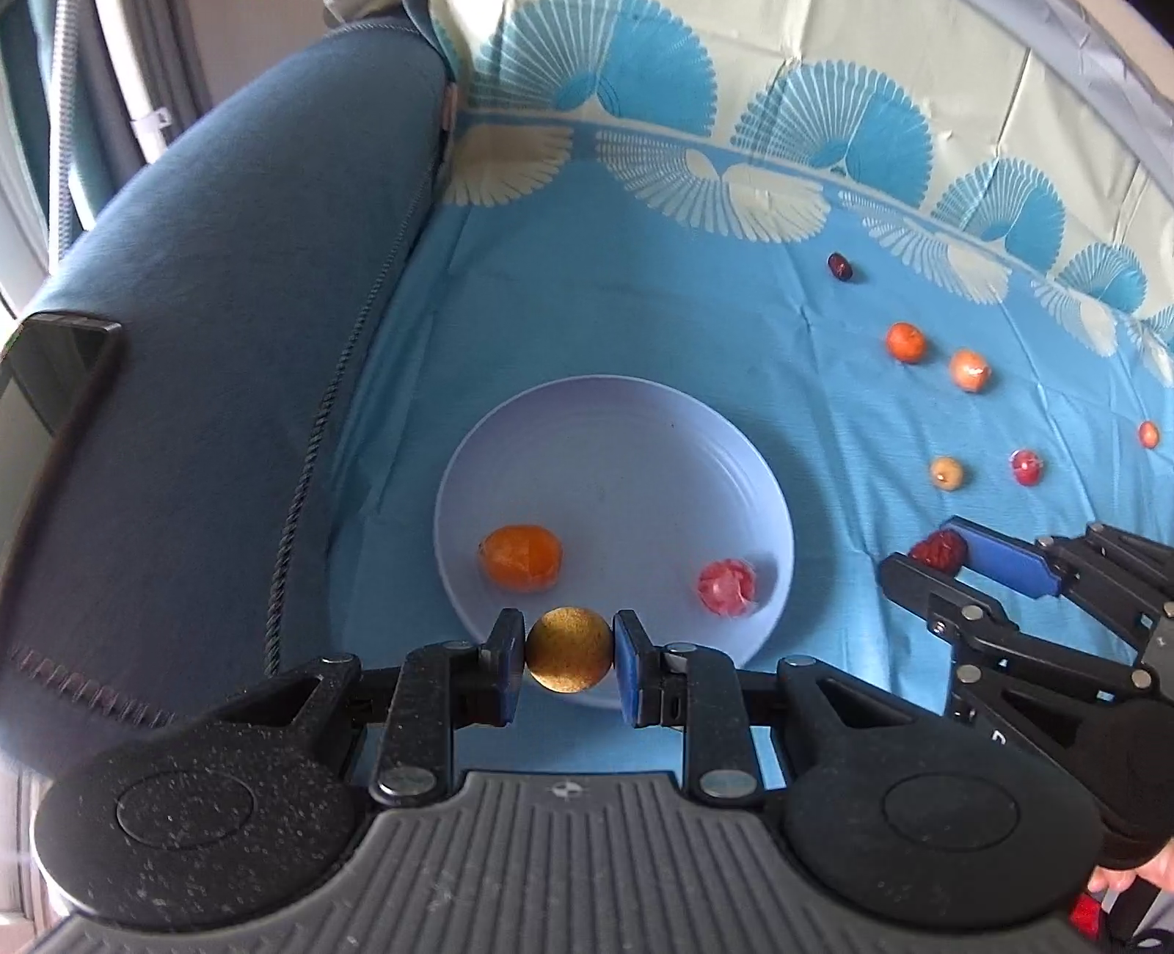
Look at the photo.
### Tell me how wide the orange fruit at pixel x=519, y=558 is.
~41 mm

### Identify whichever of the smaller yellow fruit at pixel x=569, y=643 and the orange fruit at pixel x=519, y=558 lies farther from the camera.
the orange fruit

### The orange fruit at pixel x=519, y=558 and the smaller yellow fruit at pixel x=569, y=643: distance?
~143 mm

